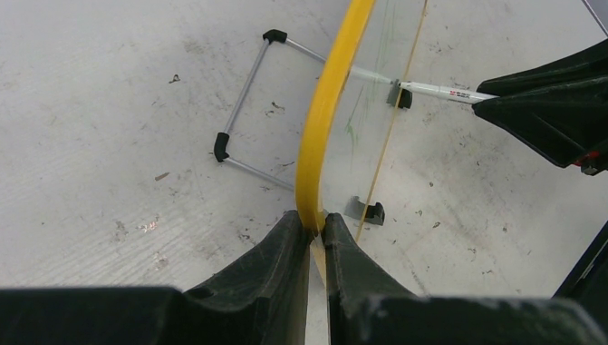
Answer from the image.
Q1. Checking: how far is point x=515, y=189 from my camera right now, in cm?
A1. Point x=515, y=189 sits about 46.3 centimeters away.

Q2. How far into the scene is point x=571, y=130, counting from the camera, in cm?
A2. Its depth is about 26.3 centimeters.

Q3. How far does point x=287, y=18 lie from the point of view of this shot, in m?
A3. Close to 0.423 meters.

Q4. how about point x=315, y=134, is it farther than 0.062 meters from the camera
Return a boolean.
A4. true

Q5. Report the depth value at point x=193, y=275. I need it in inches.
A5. Roughly 12.8 inches.

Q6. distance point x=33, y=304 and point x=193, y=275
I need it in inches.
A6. Somewhere around 12.0 inches.

